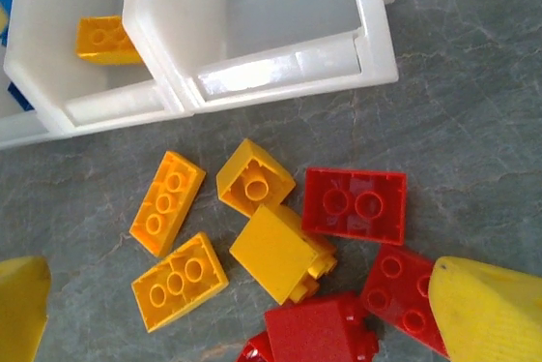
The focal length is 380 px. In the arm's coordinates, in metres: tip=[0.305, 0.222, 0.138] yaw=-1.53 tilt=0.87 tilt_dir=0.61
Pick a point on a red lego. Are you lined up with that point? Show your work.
Red lego: at (320, 332)
Going straight down, the gripper lands at: (368, 250)
Gap right in the picture ≈ -0.016 m
Gap up in the picture ≈ -0.034 m
Picture right, in the arm's axes = (cos(yaw), sin(yaw)) = (cos(-1.53), sin(-1.53)) = (0.041, -0.999)
Picture up, in the arm's axes = (-sin(yaw), cos(yaw)) = (0.999, 0.041)
Move = gap right × picture right + gap up × picture up = -0.016 × (0.041, -0.999) + (-0.034) × (0.999, 0.041) = (-0.035, 0.015) m
Target = tip + move = (0.305, 0.222) + (-0.035, 0.015) = (0.270, 0.237) m
Length of the move = √((-0.035)² + 0.015²) = 0.038 m
Lined up (within 0.02 m)? 0.038 ≥ 0.02, so no
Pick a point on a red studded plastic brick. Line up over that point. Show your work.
Red studded plastic brick: at (358, 204)
Going straight down, the gripper lands at: (368, 250)
Gap right in the picture ≈ 0.003 m
Gap up in the picture ≈ 0.022 m
Picture right, in the arm's axes = (cos(yaw), sin(yaw)) = (cos(-1.53), sin(-1.53)) = (0.041, -0.999)
Picture up, in the arm's axes = (-sin(yaw), cos(yaw)) = (0.999, 0.041)
Move = gap right × picture right + gap up × picture up = 0.003 × (0.041, -0.999) + 0.022 × (0.999, 0.041) = (0.022, -0.002) m
Target = tip + move = (0.305, 0.222) + (0.022, -0.002) = (0.327, 0.220) m
Length of the move = √(0.022² + (-0.002)²) = 0.022 m
Already lined up (within 0.02 m)? 0.022 ≥ 0.02, so no
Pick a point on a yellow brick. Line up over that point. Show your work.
Yellow brick: at (189, 276)
Going straight down, the gripper lands at: (368, 250)
Gap right in the picture ≈ -0.098 m
Gap up in the picture ≈ -0.016 m
Picture right, in the arm's axes = (cos(yaw), sin(yaw)) = (cos(-1.53), sin(-1.53)) = (0.041, -0.999)
Picture up, in the arm's axes = (-sin(yaw), cos(yaw)) = (0.999, 0.041)
Move = gap right × picture right + gap up × picture up = -0.098 × (0.041, -0.999) + (-0.016) × (0.999, 0.041) = (-0.020, 0.097) m
Target = tip + move = (0.305, 0.222) + (-0.020, 0.097) = (0.285, 0.319) m
Length of the move = √((-0.020)² + 0.097²) = 0.099 m
Already lined up (within 0.02 m)? 0.099 ≥ 0.02, so no
